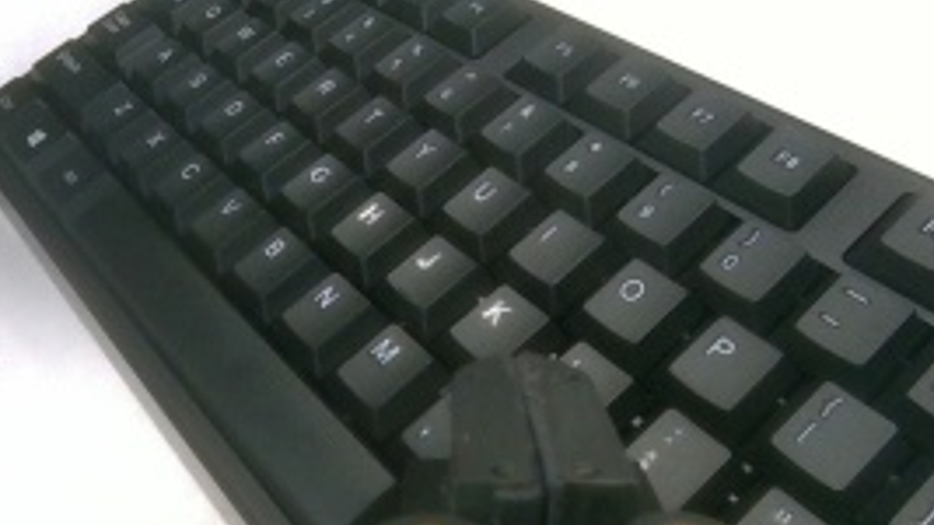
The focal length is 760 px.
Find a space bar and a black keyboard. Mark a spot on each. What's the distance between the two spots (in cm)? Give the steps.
Space bar: at (327, 477), depth ~ 12.7 cm
Black keyboard: at (358, 180), depth ~ 16.2 cm
Difference in the image plane ~ 5.8 cm
Depth difference = 16.2 - 12.7 = 3.5 cm
Total distance = sqrt(difference in the image plane**2 + depth difference**2) = sqrt(5.8**2 + 3.5**2) = 6.8 cm
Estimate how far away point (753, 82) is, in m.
0.184
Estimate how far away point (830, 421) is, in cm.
11.2
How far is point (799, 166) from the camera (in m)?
0.137
